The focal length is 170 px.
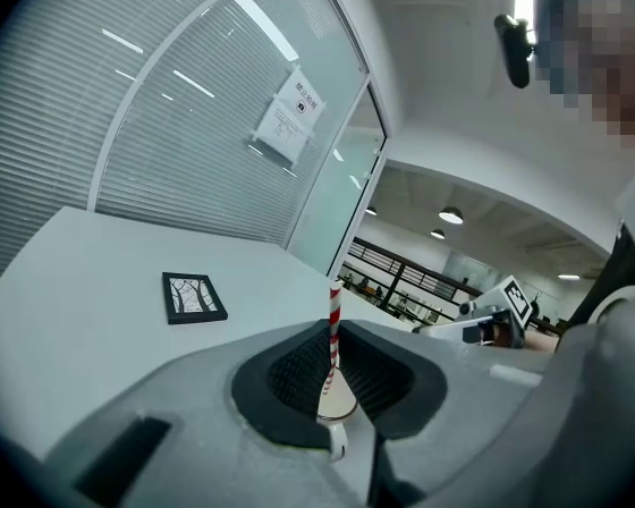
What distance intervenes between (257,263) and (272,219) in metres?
0.455

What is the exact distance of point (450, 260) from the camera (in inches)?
160.92

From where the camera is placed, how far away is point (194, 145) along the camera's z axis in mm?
537

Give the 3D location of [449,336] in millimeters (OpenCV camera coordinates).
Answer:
(141, 94, 148)

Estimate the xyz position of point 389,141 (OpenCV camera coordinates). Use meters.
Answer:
(0.909, -1.453, 1.810)

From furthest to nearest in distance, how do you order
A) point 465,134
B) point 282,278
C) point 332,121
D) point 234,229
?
1. point 465,134
2. point 332,121
3. point 234,229
4. point 282,278

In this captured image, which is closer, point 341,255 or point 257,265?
point 257,265

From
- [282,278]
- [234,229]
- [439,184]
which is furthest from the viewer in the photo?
[439,184]

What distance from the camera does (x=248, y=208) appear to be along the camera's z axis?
88.5 cm

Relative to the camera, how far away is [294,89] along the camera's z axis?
672 millimetres

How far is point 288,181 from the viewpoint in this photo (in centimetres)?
100.1

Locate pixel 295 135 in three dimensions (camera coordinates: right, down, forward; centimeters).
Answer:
(-13.8, -67.1, 84.5)

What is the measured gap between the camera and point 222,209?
77.2 cm

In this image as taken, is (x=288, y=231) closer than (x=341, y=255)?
Yes

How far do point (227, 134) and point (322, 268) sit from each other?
1604 millimetres

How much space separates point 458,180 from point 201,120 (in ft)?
7.885

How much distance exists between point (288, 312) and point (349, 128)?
152.3 centimetres

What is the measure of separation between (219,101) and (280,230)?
2.662ft

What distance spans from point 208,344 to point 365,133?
197.3 cm

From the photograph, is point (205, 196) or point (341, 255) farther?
point (341, 255)

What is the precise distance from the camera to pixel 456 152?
4.827ft

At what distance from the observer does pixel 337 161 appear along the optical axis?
133.4 cm

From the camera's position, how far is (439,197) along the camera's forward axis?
3.579 m
